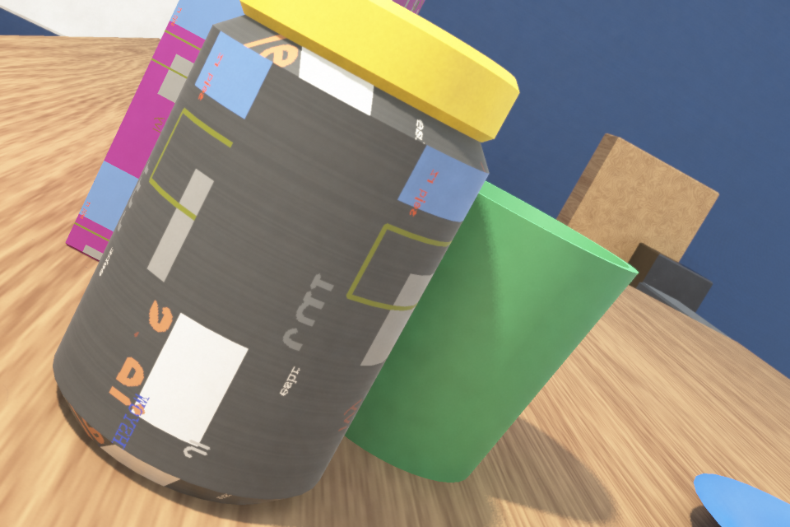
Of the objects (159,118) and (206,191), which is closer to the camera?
(206,191)

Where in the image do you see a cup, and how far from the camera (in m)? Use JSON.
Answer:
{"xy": [485, 337], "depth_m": 0.242}

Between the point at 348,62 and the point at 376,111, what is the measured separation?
0.010m

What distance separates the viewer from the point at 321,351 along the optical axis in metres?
0.179

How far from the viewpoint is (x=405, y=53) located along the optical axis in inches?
6.54

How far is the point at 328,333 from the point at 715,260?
341.6 centimetres

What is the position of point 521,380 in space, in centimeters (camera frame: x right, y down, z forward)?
(3.5, 3.2, 25.3)

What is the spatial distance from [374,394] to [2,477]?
11.2 cm

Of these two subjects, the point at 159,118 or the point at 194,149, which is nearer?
the point at 194,149

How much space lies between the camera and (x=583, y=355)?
0.582 meters

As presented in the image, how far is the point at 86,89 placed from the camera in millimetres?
569

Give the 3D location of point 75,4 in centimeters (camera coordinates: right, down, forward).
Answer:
(-57.6, -46.6, 163.2)

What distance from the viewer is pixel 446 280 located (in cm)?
23.9

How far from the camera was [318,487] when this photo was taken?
22.1cm

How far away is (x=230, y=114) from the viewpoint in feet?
0.560

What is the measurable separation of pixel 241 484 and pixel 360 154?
72 millimetres

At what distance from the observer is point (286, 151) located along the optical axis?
167 millimetres
